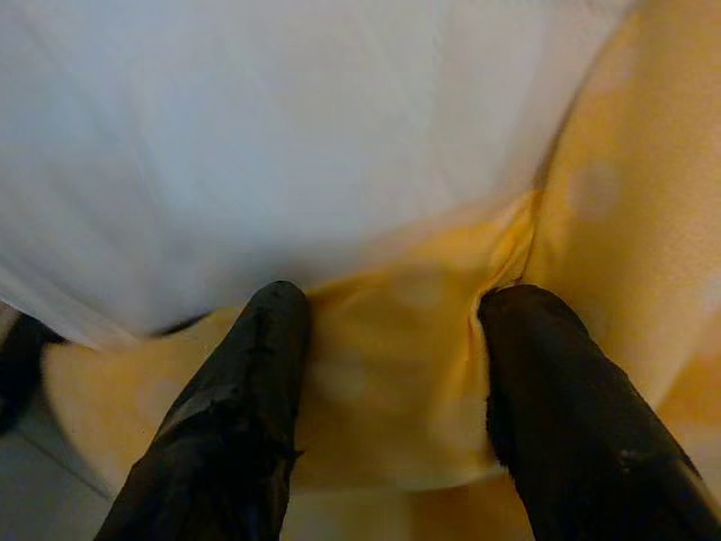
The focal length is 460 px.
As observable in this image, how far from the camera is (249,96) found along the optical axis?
0.089 meters

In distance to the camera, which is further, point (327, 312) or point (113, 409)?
point (113, 409)

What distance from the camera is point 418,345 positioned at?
9.3cm

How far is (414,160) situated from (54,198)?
0.087 metres

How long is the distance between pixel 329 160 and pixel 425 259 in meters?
0.029

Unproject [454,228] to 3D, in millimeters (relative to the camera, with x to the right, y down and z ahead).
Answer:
(21, -9, 97)

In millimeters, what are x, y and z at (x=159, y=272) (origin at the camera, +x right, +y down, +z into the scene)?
(-52, 0, 118)

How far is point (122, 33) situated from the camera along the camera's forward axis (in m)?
0.082

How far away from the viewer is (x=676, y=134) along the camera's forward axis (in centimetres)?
7.6

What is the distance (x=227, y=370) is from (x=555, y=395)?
49 mm

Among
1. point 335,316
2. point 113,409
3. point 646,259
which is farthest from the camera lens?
point 113,409

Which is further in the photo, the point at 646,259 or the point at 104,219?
the point at 104,219

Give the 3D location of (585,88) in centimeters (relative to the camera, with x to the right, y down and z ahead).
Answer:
(4.4, -3.5, 8.7)

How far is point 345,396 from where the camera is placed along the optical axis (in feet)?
0.314

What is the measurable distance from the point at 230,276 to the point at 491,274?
6.2cm

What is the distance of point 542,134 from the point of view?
0.091 metres

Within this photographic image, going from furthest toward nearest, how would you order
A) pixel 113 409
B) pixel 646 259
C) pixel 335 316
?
pixel 113 409 → pixel 335 316 → pixel 646 259

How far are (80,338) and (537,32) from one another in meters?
0.147

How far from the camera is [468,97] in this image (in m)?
0.089

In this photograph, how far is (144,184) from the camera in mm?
104

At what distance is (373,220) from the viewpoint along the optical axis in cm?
9.8

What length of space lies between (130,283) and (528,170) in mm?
105

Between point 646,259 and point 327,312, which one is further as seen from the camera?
point 327,312
